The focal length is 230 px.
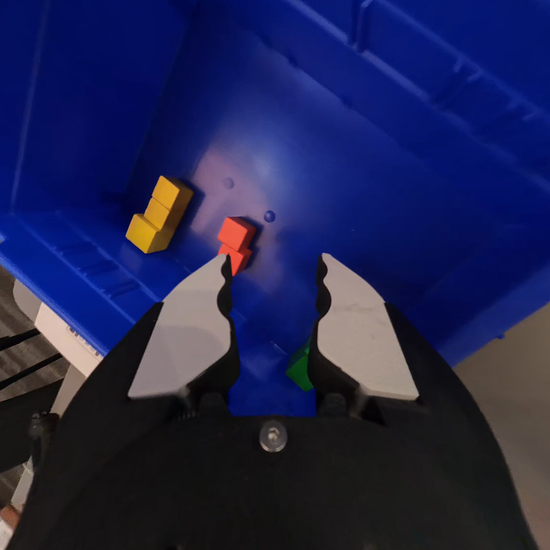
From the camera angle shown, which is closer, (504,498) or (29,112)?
(504,498)

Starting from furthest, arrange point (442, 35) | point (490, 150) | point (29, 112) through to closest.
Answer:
1. point (29, 112)
2. point (490, 150)
3. point (442, 35)

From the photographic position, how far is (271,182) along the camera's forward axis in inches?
7.19

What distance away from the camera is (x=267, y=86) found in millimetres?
166

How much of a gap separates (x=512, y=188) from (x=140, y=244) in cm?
25.4

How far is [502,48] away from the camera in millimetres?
70

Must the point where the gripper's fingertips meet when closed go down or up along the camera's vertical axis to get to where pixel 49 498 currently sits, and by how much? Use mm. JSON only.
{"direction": "down", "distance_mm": 53}

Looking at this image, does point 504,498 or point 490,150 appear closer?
point 504,498

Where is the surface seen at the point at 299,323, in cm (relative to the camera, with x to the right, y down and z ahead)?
(2.2, 4.4, 20.6)

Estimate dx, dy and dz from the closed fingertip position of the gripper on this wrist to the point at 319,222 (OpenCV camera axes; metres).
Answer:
(0.035, -0.031, 0.037)

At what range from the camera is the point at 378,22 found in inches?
3.51

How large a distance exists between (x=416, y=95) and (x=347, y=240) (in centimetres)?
9.1

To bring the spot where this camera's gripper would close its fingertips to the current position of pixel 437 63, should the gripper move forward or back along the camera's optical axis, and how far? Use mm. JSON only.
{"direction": "back", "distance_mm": 56}

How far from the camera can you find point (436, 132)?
120 mm

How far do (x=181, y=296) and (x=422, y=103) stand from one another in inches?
5.55

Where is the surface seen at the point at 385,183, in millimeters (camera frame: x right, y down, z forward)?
(76, -63, 160)

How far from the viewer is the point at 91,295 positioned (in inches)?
6.10

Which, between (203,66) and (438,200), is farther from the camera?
(203,66)

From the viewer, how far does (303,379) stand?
0.628ft

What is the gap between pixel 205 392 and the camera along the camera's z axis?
0.219 ft

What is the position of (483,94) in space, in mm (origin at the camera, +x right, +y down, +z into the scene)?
(77, -67, 85)

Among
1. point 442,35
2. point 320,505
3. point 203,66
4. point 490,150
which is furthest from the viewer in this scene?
point 203,66

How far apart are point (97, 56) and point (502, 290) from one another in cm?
27.3

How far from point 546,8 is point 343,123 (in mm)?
110

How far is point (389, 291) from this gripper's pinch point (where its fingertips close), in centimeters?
9.8

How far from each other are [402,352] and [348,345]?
1.6cm

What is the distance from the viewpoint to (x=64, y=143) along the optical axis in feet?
0.526
